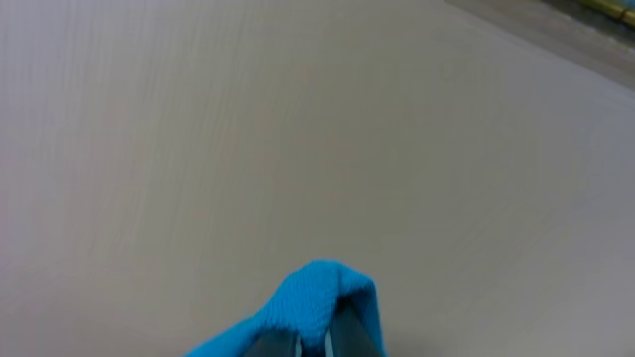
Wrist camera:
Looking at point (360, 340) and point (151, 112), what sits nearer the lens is point (360, 340).
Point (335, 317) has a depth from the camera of 2.7 inches.
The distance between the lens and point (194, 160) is 10.5 inches.
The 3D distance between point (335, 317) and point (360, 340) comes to 0.4 inches.
